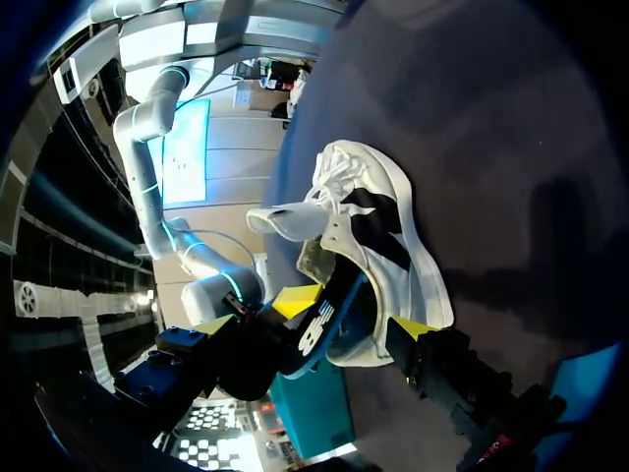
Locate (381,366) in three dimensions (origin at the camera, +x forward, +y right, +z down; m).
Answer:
(0.270, 0.108, 0.196)

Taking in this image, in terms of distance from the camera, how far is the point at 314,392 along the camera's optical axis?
351 millimetres

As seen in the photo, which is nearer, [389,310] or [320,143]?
[389,310]

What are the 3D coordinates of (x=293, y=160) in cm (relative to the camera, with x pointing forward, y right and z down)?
(57.7, -5.7, -23.5)

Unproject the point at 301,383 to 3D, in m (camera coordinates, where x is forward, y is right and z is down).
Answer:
(0.350, -0.023, 0.290)

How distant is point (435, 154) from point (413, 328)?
176mm

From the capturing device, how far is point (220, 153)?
7.485 ft

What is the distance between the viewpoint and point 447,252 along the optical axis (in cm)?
17.4

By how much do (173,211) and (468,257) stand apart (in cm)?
243.7

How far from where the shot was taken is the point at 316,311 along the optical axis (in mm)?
165

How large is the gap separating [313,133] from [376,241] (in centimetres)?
36.8

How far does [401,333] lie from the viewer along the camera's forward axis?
86 mm

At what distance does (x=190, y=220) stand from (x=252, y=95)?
1.973 meters

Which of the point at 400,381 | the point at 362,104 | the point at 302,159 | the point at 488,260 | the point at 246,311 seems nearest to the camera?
the point at 488,260

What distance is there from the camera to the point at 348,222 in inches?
7.13

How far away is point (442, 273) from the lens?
0.592 ft

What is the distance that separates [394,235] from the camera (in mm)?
179

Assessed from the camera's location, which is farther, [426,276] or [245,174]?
[245,174]

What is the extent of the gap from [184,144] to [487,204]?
2.211m

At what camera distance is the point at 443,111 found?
14.9 cm

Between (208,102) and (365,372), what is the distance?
2.297 metres

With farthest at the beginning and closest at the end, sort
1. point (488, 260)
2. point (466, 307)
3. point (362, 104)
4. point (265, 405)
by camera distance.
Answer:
point (265, 405) > point (362, 104) > point (466, 307) > point (488, 260)
